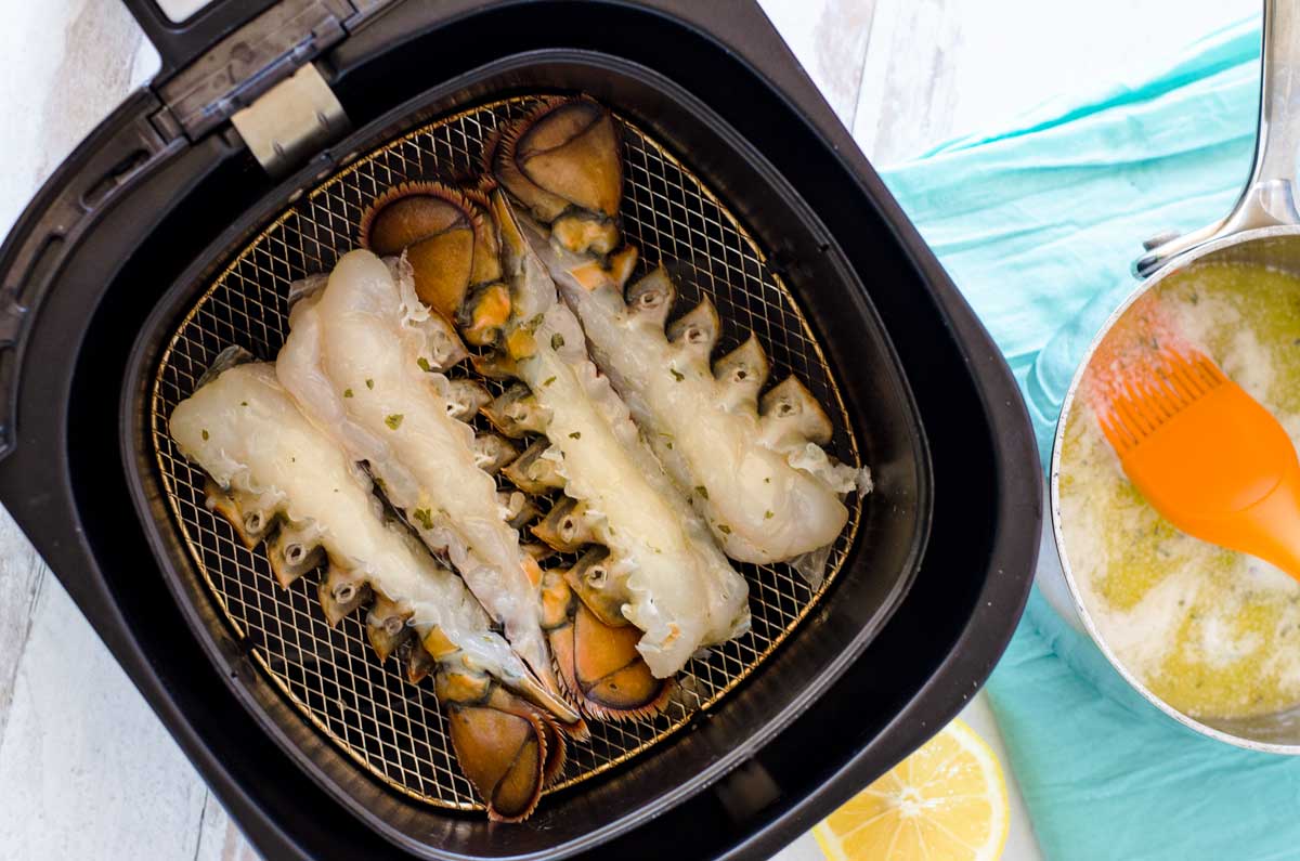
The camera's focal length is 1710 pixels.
The width across the air fryer basket near <342, 653> works out to 8 inches.
The metal hinge near <291, 121> has a width of 1 inch.
In this image, the depth of the air fryer basket near <342, 653> is roughly 20 inches.
Measured from the camera, the brush bristles is 20 inches away.
The estimated depth of the metal hinge near <291, 121> from the camera is 18 inches.
